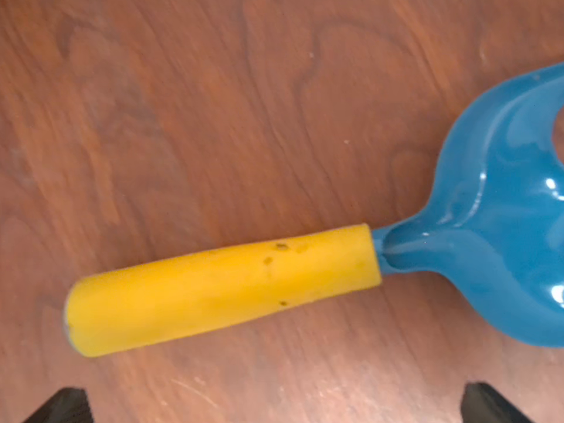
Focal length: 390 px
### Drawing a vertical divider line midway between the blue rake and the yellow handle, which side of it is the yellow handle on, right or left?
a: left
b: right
a

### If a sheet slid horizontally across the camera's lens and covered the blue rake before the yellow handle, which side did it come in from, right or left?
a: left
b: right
b

